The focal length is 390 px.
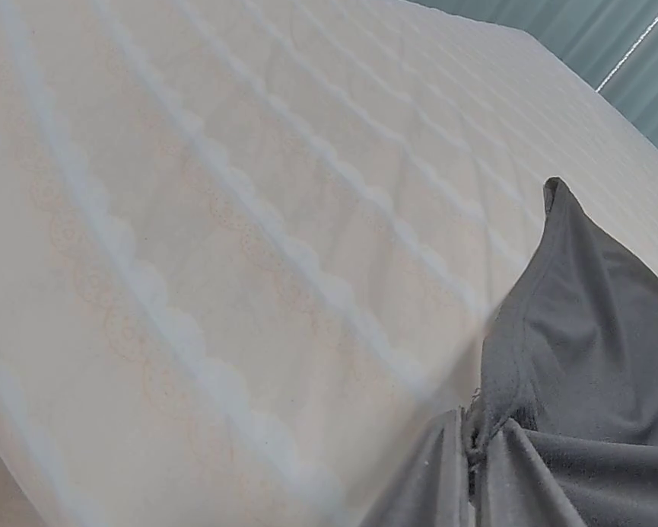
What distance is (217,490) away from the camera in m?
0.147

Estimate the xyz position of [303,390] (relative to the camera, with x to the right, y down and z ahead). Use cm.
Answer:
(-1.3, 5.7, 18.2)

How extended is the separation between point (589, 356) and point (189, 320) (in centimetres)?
24.0

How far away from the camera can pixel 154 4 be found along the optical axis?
12.36 inches

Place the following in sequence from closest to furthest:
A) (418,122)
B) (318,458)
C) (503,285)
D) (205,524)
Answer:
(205,524), (318,458), (503,285), (418,122)

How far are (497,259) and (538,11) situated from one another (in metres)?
1.558

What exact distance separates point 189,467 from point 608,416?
0.728 ft

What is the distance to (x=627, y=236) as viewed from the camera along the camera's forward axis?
0.396 metres

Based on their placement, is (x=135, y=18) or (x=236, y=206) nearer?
(x=236, y=206)

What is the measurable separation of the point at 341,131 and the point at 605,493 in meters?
0.304

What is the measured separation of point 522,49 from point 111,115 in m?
0.996

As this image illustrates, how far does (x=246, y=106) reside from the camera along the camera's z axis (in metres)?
0.283

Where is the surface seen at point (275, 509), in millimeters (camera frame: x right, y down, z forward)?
(-26, 95, 148)

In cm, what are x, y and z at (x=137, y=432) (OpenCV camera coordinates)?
(-7.6, 6.4, 14.9)

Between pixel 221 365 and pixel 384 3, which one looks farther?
pixel 384 3

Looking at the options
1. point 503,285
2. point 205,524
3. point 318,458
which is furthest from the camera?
point 503,285

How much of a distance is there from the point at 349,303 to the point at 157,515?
13.3 centimetres

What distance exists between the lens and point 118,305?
175 millimetres

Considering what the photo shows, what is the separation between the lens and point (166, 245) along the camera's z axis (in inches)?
7.89

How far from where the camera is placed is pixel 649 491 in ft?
0.546

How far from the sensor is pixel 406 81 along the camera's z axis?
41.1cm

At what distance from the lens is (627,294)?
300 millimetres

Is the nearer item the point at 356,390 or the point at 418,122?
the point at 356,390
